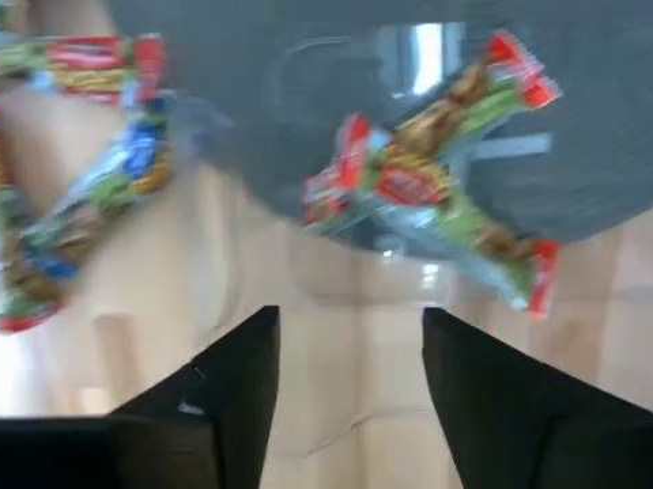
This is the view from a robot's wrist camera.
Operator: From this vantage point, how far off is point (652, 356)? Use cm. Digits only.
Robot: 26.2
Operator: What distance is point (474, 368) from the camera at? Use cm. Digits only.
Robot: 7.8
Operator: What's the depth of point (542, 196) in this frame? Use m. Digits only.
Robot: 0.229
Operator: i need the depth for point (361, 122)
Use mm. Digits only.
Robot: 198
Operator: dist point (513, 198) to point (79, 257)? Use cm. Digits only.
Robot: 23.9
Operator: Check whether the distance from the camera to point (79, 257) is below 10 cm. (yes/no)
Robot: No
